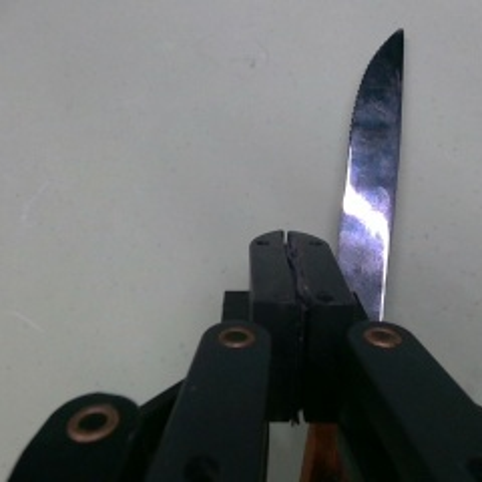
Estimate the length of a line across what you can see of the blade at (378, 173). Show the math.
Real span: about 1.5 cm
Endpoints: (347, 170), (397, 175)
Span in the image = sqrt((397 - 347)^2 + (175 - 170)^2) = 50 px
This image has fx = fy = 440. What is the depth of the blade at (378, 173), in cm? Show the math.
Distance = focal length * real span / span in the image = 440 * 1.5 / 50 = 13.2 cm
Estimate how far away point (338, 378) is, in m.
0.075
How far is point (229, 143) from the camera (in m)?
0.146
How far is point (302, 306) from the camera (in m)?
0.076
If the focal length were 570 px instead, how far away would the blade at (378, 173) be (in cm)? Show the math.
Distance = focal length * real span / span in the image = 570 * 1.5 / 50 = 17.1 cm
